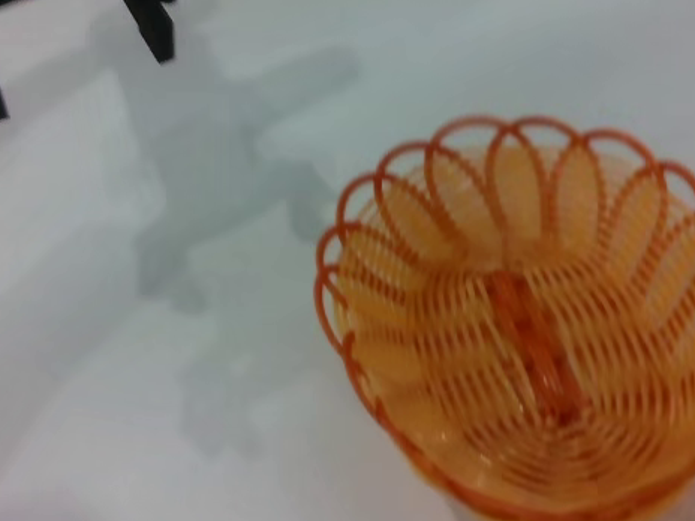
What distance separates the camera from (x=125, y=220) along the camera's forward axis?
47.7 centimetres

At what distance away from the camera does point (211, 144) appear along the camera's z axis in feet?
1.689

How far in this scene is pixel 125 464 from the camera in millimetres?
354

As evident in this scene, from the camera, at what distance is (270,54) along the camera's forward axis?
57.9 cm

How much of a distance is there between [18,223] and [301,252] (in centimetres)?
16.9

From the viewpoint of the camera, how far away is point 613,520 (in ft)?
0.824

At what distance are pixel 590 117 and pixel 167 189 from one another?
225 millimetres

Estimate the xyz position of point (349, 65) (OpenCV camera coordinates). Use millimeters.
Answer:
(1, -118, 549)

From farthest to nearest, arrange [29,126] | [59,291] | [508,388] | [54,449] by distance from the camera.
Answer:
1. [29,126]
2. [59,291]
3. [54,449]
4. [508,388]

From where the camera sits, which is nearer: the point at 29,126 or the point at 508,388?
the point at 508,388

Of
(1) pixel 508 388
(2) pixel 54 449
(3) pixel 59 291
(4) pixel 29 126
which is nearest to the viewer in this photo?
(1) pixel 508 388

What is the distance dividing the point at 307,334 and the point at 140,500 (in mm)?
95

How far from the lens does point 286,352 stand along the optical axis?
381 mm

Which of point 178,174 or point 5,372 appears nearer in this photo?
point 5,372

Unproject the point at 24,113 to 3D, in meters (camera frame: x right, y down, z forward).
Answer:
(-0.205, -0.094, 0.587)

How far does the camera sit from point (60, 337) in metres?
0.419

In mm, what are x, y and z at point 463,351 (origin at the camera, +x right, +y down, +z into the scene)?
(41, 32, 319)

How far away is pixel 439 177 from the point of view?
0.362 metres

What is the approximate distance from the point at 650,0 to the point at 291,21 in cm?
22.7

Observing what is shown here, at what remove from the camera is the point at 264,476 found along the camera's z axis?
335 millimetres

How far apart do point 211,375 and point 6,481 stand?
88mm

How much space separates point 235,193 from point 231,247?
44 millimetres
